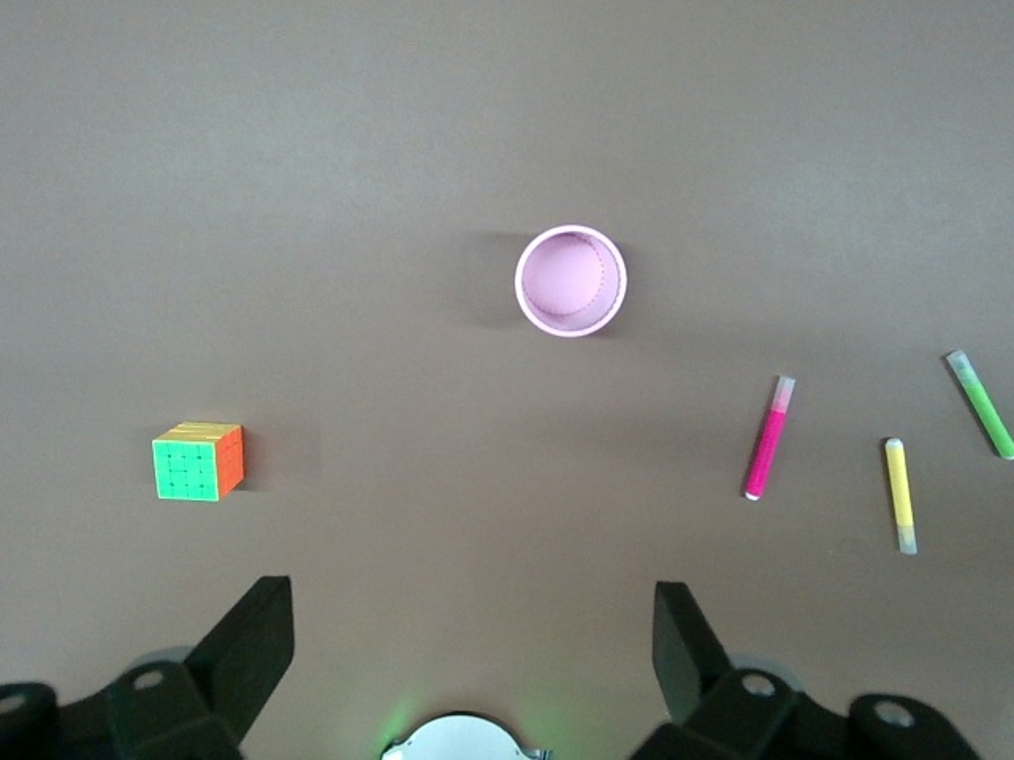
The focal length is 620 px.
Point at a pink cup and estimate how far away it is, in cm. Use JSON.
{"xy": [572, 273], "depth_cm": 58.6}
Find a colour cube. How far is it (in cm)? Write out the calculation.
Pixel: (198, 458)
Endpoints: (198, 423), (198, 499)
Span in the image = 499 − 423 = 76 px
True span ≈ 7.6 cm
Depth = focal length × true span ÷ span in the image = 620 × 7.6 ÷ 76 = 62.0 cm
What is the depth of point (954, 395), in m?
0.618
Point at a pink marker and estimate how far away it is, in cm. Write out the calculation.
Pixel: (783, 391)
Endpoints: (751, 499), (788, 378)
Span in the image = √((788 − 751)² + (499 − 378)²) = 127 px
True span ≈ 13.0 cm
Depth = focal length × true span ÷ span in the image = 620 × 13.0 ÷ 127 = 63.5 cm
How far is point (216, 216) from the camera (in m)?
0.579
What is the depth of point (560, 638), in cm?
68.7
